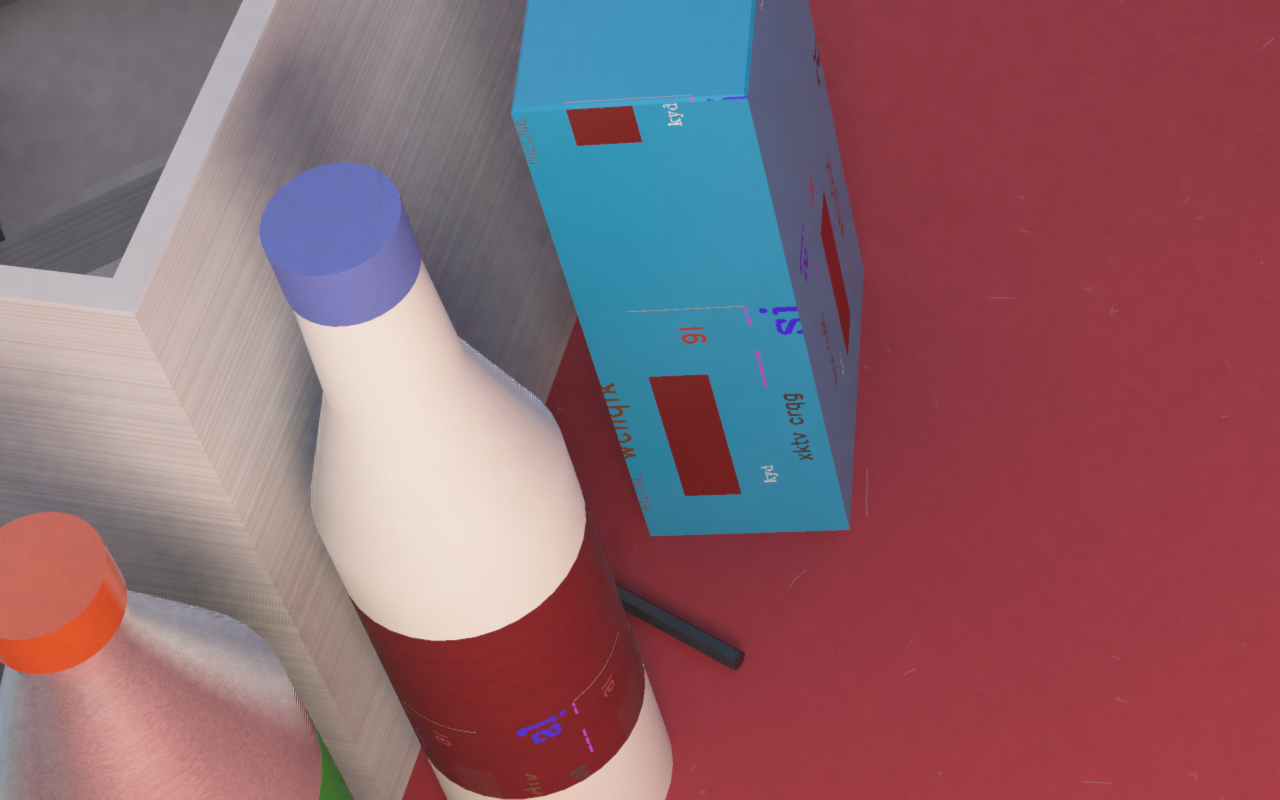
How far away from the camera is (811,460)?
81.7 cm

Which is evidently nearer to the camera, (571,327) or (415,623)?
(415,623)

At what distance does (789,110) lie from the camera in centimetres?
76.4

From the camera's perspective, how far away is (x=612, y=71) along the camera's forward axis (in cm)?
71.4

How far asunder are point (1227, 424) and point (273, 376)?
27.7 cm

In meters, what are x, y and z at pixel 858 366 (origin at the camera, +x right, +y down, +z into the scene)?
(0.062, -0.009, 0.874)

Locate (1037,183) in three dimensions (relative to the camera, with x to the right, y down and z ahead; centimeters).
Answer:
(11.6, -6.3, 90.2)

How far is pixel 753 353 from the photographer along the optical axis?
780 mm

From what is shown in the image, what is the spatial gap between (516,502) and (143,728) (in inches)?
4.09

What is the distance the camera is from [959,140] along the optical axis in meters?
0.92

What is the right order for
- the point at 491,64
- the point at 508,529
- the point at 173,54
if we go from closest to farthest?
1. the point at 508,529
2. the point at 491,64
3. the point at 173,54

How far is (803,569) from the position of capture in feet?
2.75

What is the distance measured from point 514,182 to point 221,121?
0.18 meters

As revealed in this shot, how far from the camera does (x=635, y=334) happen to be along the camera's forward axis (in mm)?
778

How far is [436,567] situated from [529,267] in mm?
193

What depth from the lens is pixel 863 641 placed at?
0.82 metres

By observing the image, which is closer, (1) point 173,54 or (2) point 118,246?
(2) point 118,246
